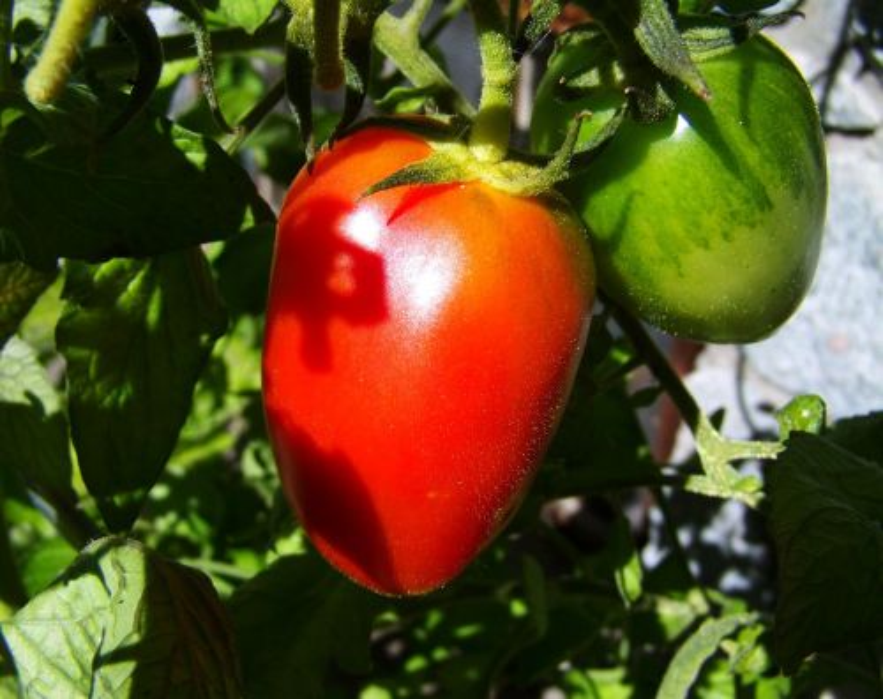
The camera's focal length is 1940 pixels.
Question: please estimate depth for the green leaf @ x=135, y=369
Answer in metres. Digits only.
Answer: 0.346

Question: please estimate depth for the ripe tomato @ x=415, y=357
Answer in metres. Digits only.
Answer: 0.286

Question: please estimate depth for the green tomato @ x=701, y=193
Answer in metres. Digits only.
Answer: 0.306

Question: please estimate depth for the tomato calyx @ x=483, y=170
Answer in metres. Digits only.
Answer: 0.298

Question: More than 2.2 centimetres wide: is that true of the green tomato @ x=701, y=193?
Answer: yes

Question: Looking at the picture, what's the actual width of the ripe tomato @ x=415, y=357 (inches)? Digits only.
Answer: 1.8

